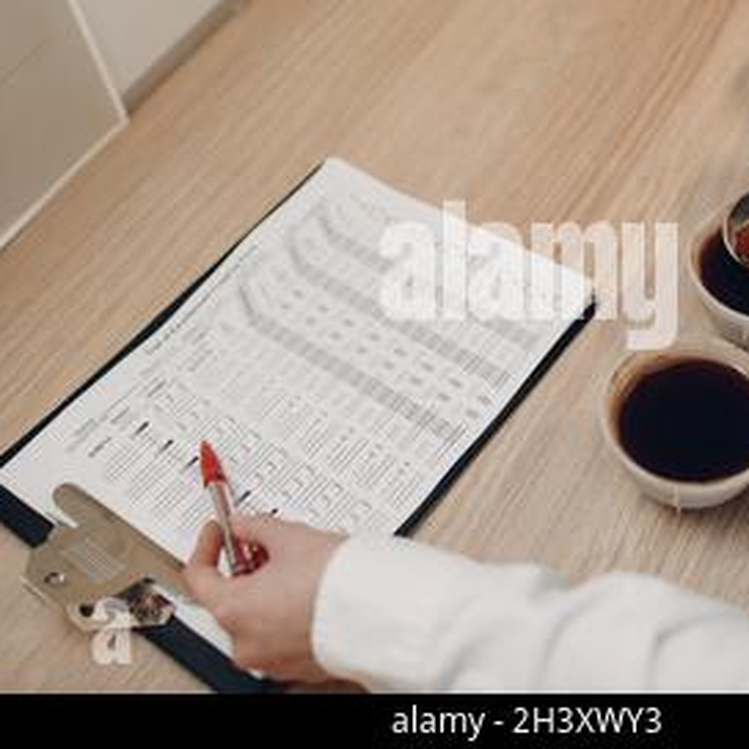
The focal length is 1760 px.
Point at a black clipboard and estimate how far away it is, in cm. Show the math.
Pixel: (174, 626)
Endpoints: (20, 538), (593, 312)
Apparent size = √((593 − 20)² + (538 − 312)²) = 616 px
Actual size ≈ 31.9 cm
Distance from the camera = focal length × actual size ÷ apparent size = 1760 × 31.9 ÷ 616 = 91.1 cm
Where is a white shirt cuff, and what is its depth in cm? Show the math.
Pixel: (386, 609)
Endpoints: (334, 673), (433, 549)
Apparent size = √((433 − 334)² + (673 − 549)²) = 159 px
Actual size ≈ 7.8 cm
Distance from the camera = focal length × actual size ÷ apparent size = 1760 × 7.8 ÷ 159 = 86.3 cm
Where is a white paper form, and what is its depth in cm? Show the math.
Pixel: (296, 381)
Endpoints: (20, 497), (571, 271)
Apparent size = √((571 − 20)² + (497 − 271)²) = 596 px
Actual size ≈ 34.0 cm
Distance from the camera = focal length × actual size ÷ apparent size = 1760 × 34.0 ÷ 596 = 100.4 cm
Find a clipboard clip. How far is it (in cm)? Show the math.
Pixel: (103, 568)
Endpoints: (50, 535), (172, 612)
Apparent size = √((172 − 50)² + (612 − 535)²) = 144 px
Actual size ≈ 7.5 cm
Distance from the camera = focal length × actual size ÷ apparent size = 1760 × 7.5 ÷ 144 = 91.7 cm
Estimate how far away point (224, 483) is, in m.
0.956
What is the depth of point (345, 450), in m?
0.983
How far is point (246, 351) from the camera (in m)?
1.028
